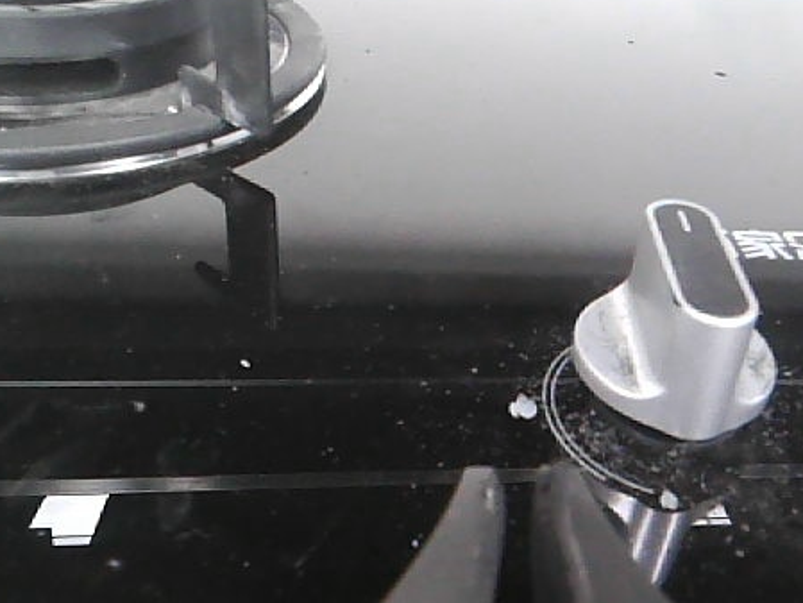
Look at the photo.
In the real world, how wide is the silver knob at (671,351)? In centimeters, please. 3.6
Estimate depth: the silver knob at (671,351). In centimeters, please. 16.2
